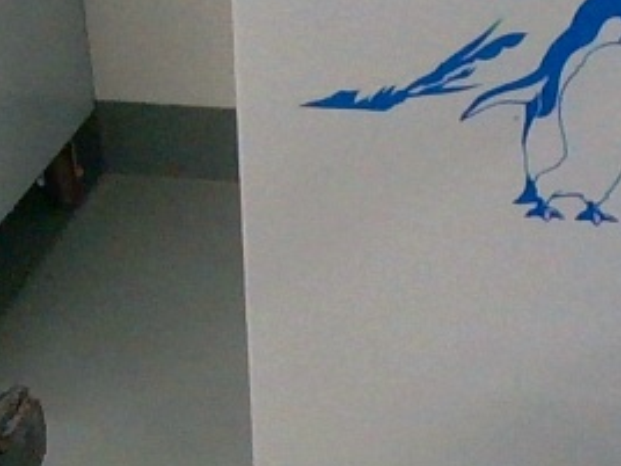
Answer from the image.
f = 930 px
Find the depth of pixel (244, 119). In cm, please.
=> approximately 44.9 cm
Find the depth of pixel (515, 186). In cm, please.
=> approximately 43.9 cm
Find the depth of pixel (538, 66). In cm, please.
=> approximately 40.8 cm
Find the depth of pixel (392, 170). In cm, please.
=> approximately 44.8 cm
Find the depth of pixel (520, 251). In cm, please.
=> approximately 45.6 cm
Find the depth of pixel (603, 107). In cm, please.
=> approximately 41.0 cm
